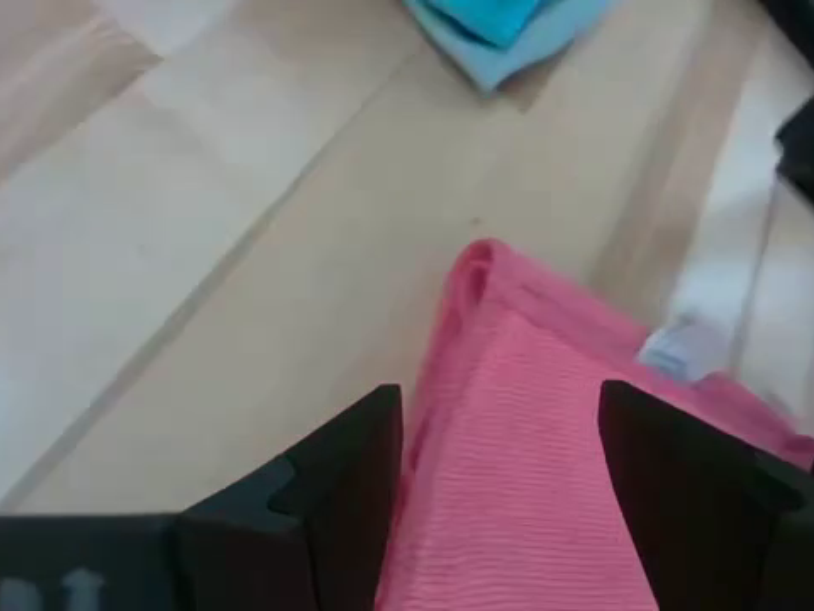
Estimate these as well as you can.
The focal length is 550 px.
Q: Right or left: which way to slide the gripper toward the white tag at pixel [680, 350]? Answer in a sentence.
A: I'd say right.
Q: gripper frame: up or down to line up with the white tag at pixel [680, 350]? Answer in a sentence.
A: You'd move down.
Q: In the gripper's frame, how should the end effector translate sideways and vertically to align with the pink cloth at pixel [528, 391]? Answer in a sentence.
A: Shift 1.4cm right and 2.3cm down.
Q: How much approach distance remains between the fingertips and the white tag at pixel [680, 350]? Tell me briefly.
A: About 8.1cm along the axis.
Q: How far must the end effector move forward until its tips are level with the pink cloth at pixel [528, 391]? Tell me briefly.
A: Still 5.0cm.
